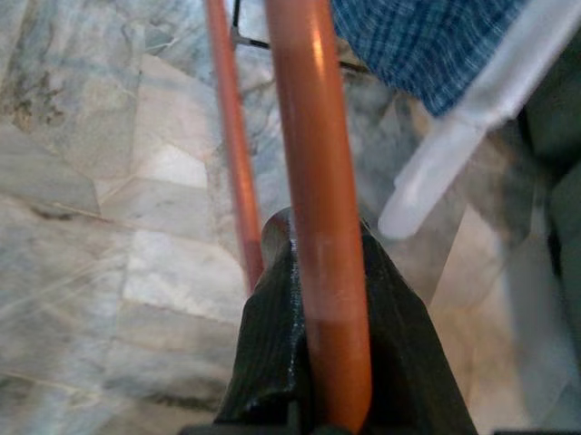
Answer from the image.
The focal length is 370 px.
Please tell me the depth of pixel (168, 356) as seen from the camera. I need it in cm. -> Pixel (168, 356) sits about 66.8cm away.
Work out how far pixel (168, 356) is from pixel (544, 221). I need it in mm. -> About 976mm apart.
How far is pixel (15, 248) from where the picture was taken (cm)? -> Pixel (15, 248) sits about 70.7cm away.
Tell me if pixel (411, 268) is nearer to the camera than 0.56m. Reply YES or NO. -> NO
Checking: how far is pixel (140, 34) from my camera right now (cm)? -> Approximately 99.9cm.
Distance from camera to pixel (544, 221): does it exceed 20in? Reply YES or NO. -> YES
